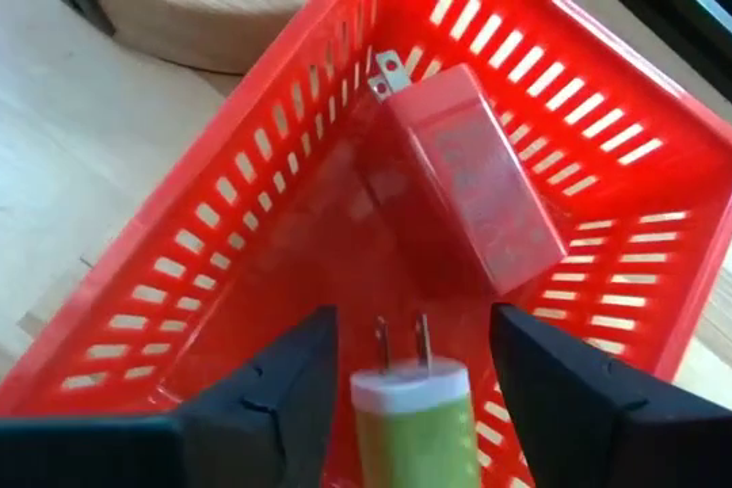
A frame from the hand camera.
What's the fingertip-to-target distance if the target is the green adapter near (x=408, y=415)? Something like 0.024 metres.
